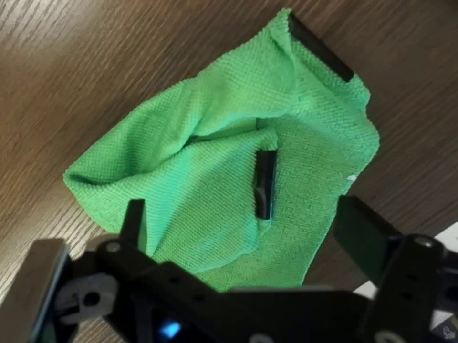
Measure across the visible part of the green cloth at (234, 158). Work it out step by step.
Real span ≈ 14.7 cm
Edges: (166, 90), (320, 243)
Span in the image = √((320 - 166)² + (243 - 90)²) = 217 px
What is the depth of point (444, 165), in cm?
22.2
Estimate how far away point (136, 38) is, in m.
0.202
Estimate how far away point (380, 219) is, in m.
0.133
